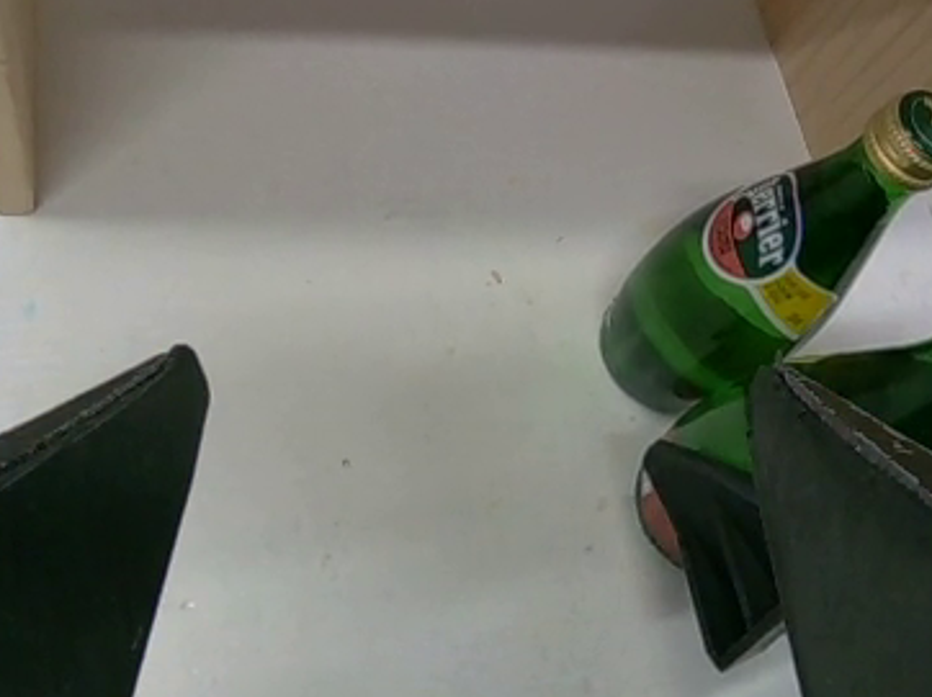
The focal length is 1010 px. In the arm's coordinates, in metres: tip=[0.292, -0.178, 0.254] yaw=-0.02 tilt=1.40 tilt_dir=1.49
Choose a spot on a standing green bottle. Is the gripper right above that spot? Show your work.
Standing green bottle: at (763, 258)
Where the gripper would land: (266, 633)
Offset right in the image ~ 0.135 m
Offset up in the image ~ 0.112 m
Image right, in the arm's axes = (cos(yaw), sin(yaw)) = (cos(-0.02), sin(-0.02)) = (1.000, -0.020)
Image up, in the arm's axes = (-sin(yaw), cos(yaw)) = (0.020, 1.000)
Move = offset right * image right + offset up * image up = 0.135 * (1.000, -0.020) + 0.112 * (0.020, 1.000) = (0.137, 0.109) m
Goal = tip + move = (0.292, -0.178) + (0.137, 0.109) = (0.429, -0.069) m
Distance to move = sqrt(0.137**2 + 0.109**2) = 0.175 m
Lined up (within 0.02 m)? 0.175 >= 0.02, so no
